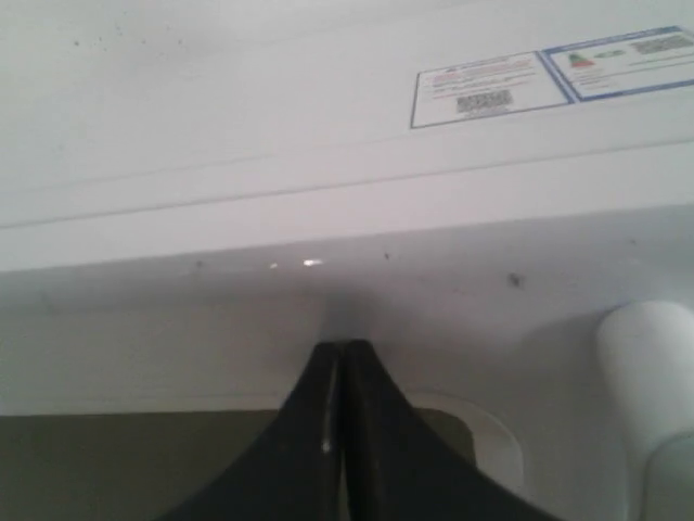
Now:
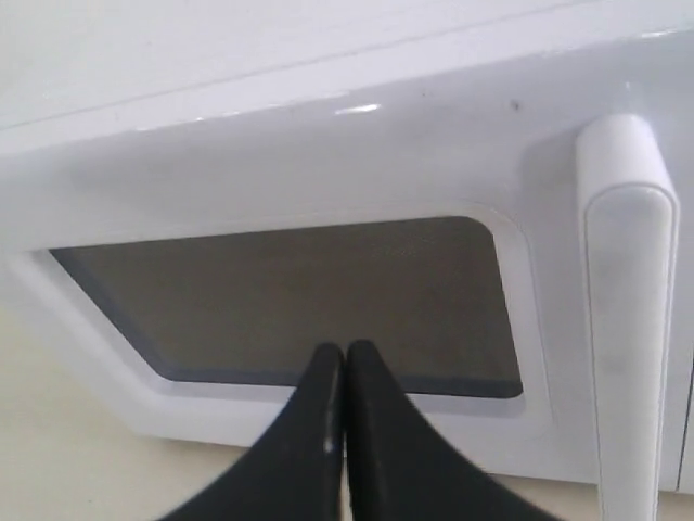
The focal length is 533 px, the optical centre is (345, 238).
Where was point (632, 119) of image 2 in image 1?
[674, 309]
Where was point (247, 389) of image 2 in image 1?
out of view
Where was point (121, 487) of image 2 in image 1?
out of view
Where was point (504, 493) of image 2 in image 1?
on the gripper
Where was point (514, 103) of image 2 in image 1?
[514, 278]
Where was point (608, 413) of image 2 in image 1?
out of view
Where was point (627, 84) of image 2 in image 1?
[666, 262]
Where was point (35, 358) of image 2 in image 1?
out of view
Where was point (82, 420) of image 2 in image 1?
out of view
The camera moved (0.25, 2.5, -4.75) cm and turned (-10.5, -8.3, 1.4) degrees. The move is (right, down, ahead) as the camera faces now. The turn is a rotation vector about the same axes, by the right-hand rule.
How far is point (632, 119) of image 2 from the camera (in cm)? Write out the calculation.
Same point in image 1: (674, 309)
Lens distortion: small
Corrected for the turn = (674, 309) rotated by (10.5, 8.3, -1.4) degrees = (790, 203)
Shift in x = 790 - 632 = 158 px
Pixels from centre = 790 - 345 = 445 px
Depth = (focal length * move right - pixels from centre * move ahead) / shift = (533 * 0.25 - 445 * (-4.75)) / 158 = (133.25 - (-2113.75)) / 158 = 2247 / 158 = 14.2 cm
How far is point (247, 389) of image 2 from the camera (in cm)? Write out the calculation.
Same point in image 1: out of view, so can't triangulate
Estimated depth ~ 32.8 cm
